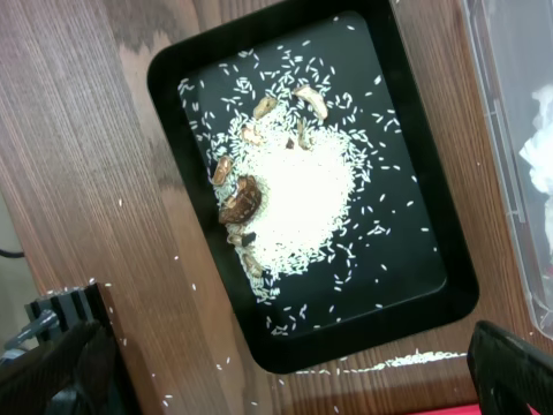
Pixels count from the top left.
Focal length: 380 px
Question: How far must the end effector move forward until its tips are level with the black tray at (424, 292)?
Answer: 19.0 cm.

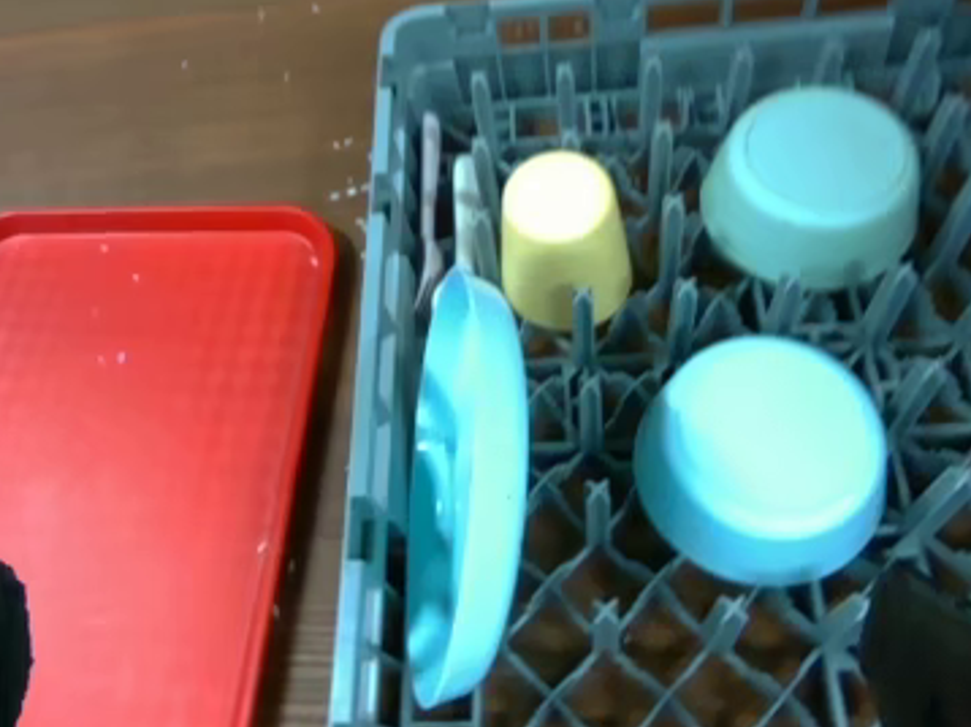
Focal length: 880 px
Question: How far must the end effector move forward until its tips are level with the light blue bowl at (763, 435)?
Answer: 25.5 cm.

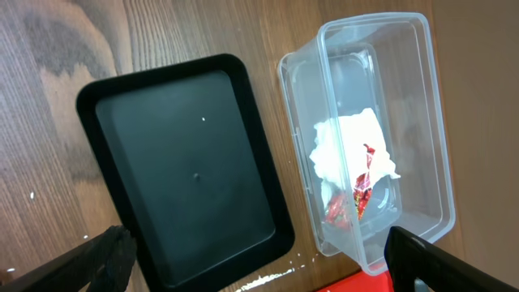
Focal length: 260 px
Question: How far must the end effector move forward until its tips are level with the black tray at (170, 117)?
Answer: 23.6 cm.

